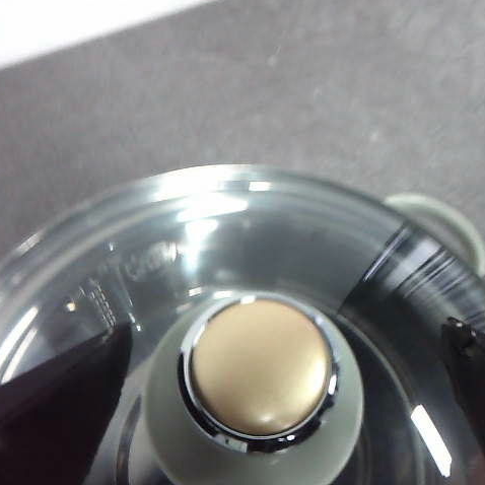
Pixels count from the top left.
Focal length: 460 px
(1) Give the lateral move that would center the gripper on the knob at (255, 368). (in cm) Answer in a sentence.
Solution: The left/right gap between the gripper fingers and the knob at (255, 368) measures 0.9 centimeters left.
